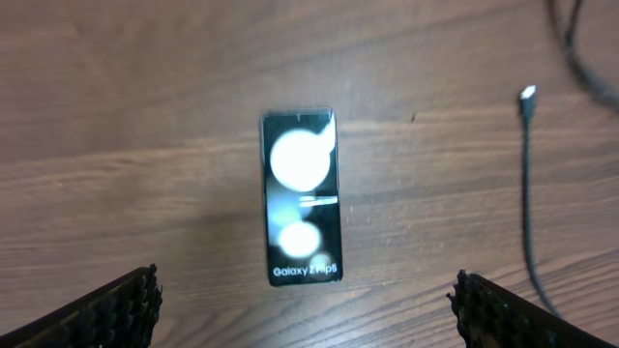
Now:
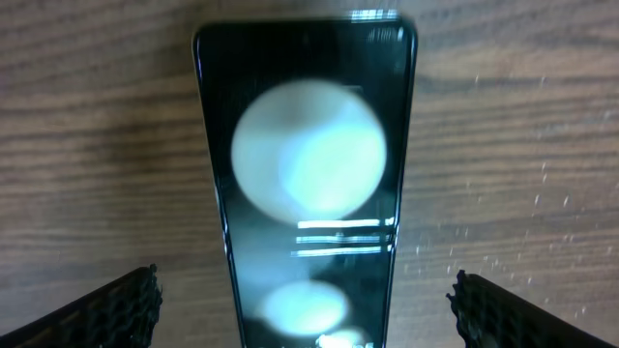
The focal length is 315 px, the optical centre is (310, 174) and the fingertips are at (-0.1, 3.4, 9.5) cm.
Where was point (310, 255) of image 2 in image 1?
[302, 206]
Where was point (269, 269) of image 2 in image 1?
[283, 214]
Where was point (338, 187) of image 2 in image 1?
[312, 172]
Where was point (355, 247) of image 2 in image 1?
[321, 201]
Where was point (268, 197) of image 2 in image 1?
[283, 178]
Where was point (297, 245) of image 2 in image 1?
[296, 201]
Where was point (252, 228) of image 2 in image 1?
[276, 192]
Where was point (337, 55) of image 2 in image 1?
[309, 123]
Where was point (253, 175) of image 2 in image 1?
[278, 167]
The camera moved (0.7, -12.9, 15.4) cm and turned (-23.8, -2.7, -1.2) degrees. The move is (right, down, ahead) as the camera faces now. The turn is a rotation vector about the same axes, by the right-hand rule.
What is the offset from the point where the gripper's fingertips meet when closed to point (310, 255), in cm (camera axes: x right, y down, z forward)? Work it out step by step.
Match in image 1: (302, 206)
Lens distortion: small
Corrected for the turn = (302, 206) rotated by (23.8, 2.7, 1.2) degrees = (318, 72)
Parallax in y = 72 - 255 = -183 px
Pixels from centre = 72 - 174 = -102 px
Depth = (focal length * move down - pixels from centre * move ahead) / parallax = (315 * (-12.9) - (-102) * 15.4) / (-183) = (-4063.5 - (-1570.8)) / (-183) = -2492.7 / (-183) = 13.6 cm
Right of the camera = (x - centre x) * depth / focal length = (310 - 310) * 13.6 / 315 = 0.0 cm
Down from the camera = (y - centre y) * depth / focal length = (255 - 174) * 13.6 / 315 = 3.5 cm
Offset = (right, down, depth) - fingertips = (0.0, 3.5, 13.6) - (-0.1, 3.4, 9.5) = (0.1, 0.1, 4.1) cm
Between the fingers? no
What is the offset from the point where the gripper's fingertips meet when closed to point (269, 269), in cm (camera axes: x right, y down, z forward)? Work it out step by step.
Match in image 1: (283, 214)
Lens distortion: small
Corrected for the turn = (283, 214) rotated by (23.8, 2.7, 1.2) degrees = (298, 80)
Parallax in y = 80 - 269 = -189 px
Pixels from centre = 80 - 174 = -94 px
Depth = (focal length * move down - pixels from centre * move ahead) / parallax = (315 * (-12.9) - (-94) * 15.4) / (-189) = (-4063.5 - (-1447.6)) / (-189) = -2615.9 / (-189) = 13.8 cm
Right of the camera = (x - centre x) * depth / focal length = (269 - 310) * 13.8 / 315 = -1.8 cm
Down from the camera = (y - centre y) * depth / focal length = (269 - 174) * 13.8 / 315 = 4.2 cm
Offset = (right, down, depth) - fingertips = (-1.8, 4.2, 13.8) - (-0.1, 3.4, 9.5) = (-1.7, 0.8, 4.3) cm
Between the fingers? no
